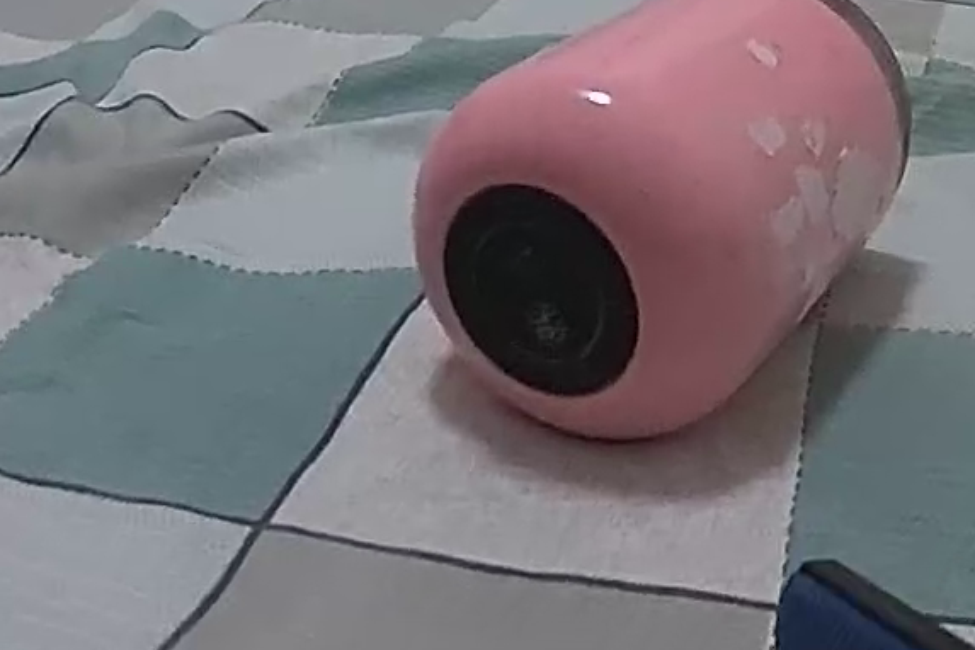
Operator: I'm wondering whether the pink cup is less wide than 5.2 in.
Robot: yes
